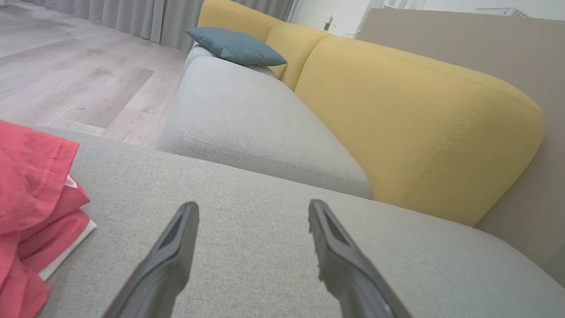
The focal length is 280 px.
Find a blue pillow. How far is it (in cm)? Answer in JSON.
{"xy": [234, 46], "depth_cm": 158.6}
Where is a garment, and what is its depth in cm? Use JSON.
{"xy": [0, 220], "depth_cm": 16.4}
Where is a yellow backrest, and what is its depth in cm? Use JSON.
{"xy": [438, 128], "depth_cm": 66.1}
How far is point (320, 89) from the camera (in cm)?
130.4
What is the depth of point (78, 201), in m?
0.244
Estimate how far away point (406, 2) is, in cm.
165.5
